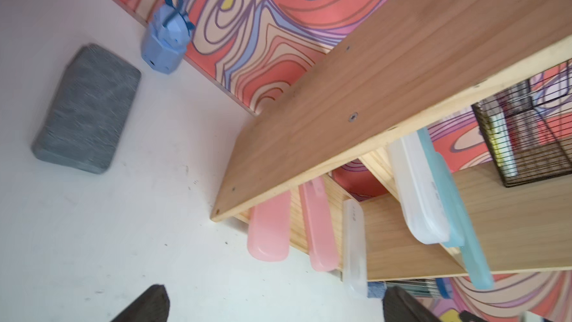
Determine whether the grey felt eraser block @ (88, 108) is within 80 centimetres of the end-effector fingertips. yes
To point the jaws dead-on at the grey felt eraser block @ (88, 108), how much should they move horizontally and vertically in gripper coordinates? left 23.6 centimetres; up 3.8 centimetres
